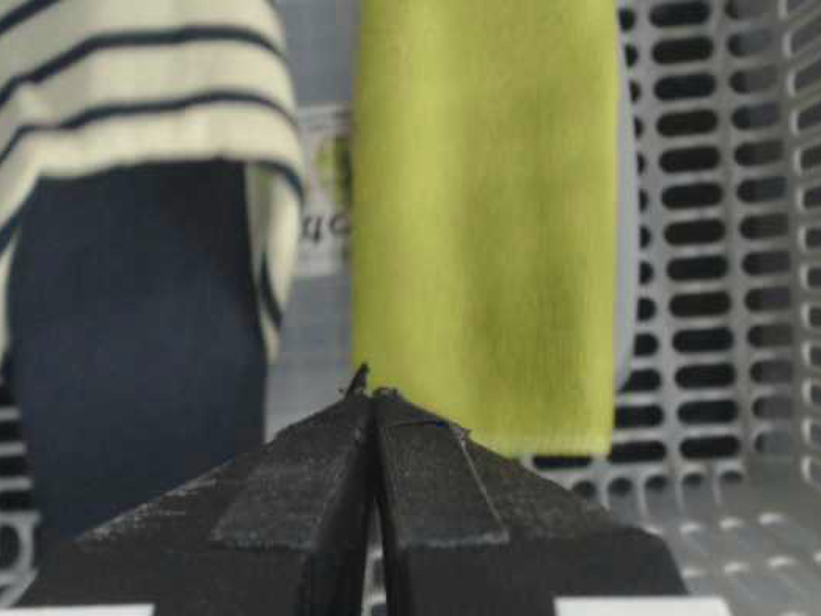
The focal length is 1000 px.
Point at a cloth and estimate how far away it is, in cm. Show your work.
Pixel: (482, 219)
Opposite edges: (350, 229), (619, 229)
Apparent size = 619 - 350 = 269 px
True size ≈ 8.1 cm
Distance from the camera = focal length · true size / apparent size = 1000 · 8.1 / 269 = 30.1 cm
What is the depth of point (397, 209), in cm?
30.0
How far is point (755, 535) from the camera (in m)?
0.376
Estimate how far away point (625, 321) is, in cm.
32.4
